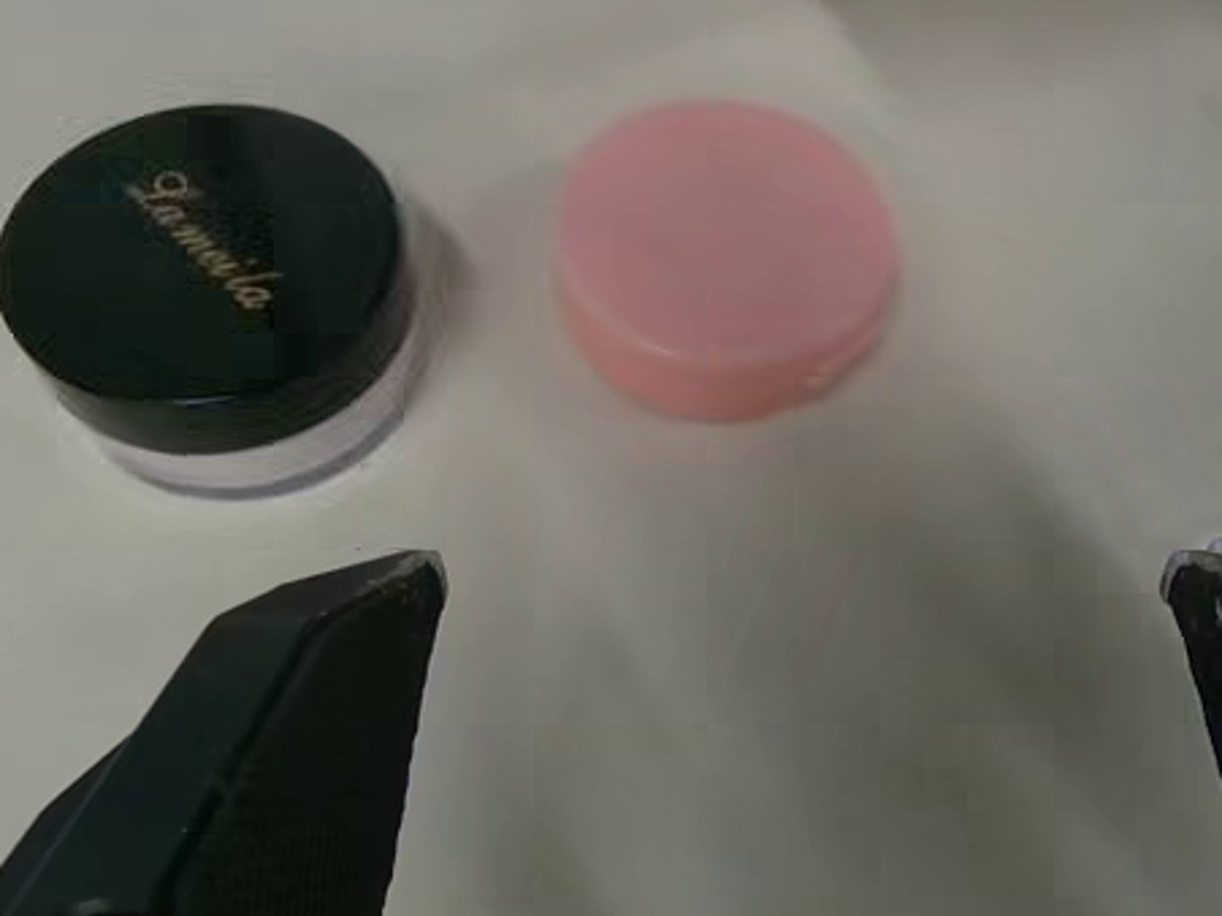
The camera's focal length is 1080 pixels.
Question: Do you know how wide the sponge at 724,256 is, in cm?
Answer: Around 5.4 cm, I'd say.

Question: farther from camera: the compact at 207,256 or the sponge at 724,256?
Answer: The more distant is the sponge.

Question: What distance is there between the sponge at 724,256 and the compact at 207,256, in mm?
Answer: ~76 mm

